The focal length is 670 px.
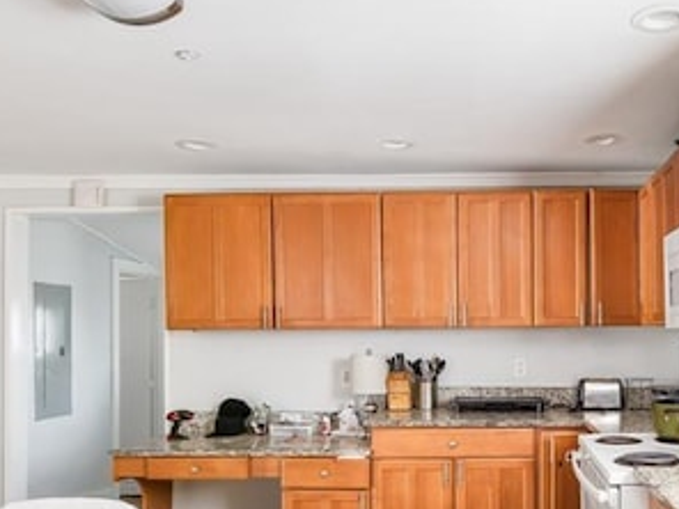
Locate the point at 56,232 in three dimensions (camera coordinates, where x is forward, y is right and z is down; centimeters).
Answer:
(561, -202, -12)

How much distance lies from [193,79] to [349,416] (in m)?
2.05

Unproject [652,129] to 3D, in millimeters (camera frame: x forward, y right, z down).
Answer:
(3081, 1512, -613)

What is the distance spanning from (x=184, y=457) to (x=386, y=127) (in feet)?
6.67

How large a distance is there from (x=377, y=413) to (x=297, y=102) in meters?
1.88

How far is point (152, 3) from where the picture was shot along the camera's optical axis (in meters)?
2.12

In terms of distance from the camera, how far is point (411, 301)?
12.7 feet

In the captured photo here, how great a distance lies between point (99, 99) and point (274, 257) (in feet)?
4.19

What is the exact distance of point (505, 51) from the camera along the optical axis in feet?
7.71

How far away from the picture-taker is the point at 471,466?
3343 millimetres

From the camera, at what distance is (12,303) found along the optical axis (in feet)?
15.6

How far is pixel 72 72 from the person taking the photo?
2.87 metres

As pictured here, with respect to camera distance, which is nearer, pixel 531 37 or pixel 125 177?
pixel 531 37

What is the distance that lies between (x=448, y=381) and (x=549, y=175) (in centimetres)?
144

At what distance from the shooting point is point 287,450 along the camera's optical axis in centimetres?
356

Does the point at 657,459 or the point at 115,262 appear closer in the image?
the point at 657,459

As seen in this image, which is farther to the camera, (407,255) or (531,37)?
(407,255)

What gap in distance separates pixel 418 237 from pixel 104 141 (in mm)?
1675

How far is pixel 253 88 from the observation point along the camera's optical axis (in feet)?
9.47

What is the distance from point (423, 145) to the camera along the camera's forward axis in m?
3.56

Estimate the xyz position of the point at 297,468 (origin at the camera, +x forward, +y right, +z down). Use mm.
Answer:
(3524, -207, 1125)

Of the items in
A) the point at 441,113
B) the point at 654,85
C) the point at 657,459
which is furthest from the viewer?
the point at 441,113

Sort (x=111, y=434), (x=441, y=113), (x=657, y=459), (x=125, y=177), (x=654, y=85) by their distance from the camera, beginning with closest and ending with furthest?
(x=657, y=459) → (x=654, y=85) → (x=441, y=113) → (x=125, y=177) → (x=111, y=434)
